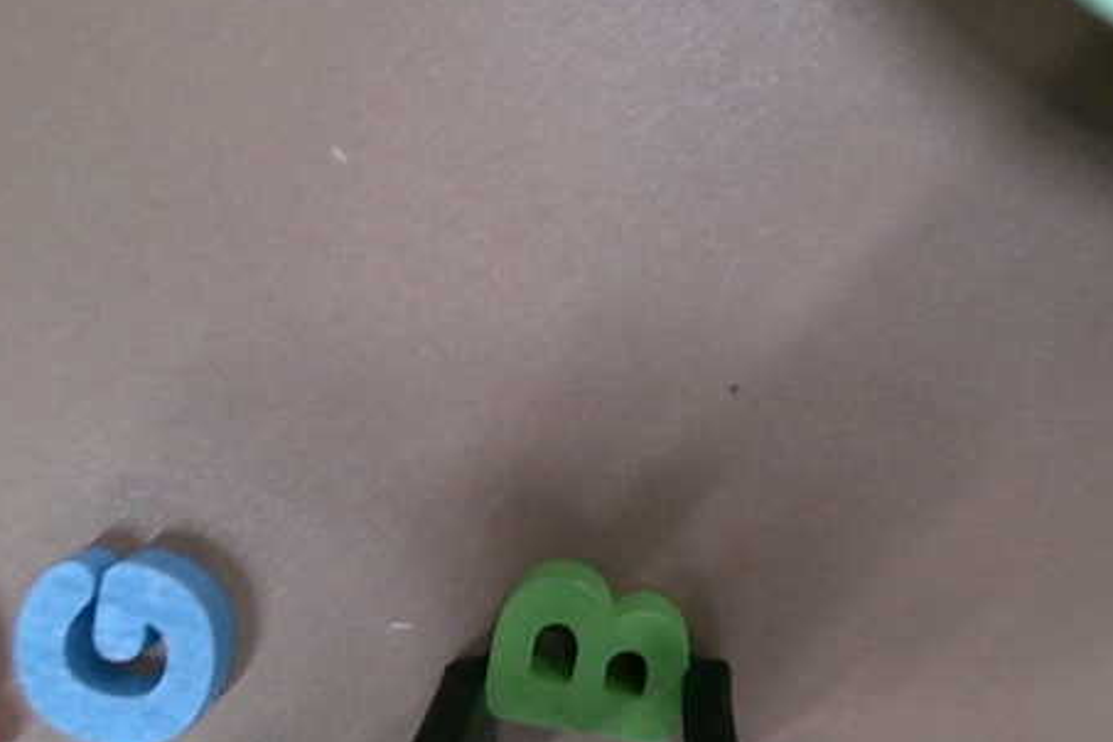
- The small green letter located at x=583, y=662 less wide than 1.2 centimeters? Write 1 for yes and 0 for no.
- 0
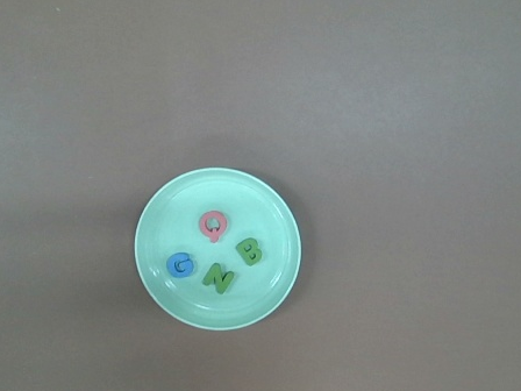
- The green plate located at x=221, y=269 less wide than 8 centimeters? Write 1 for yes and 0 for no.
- 0
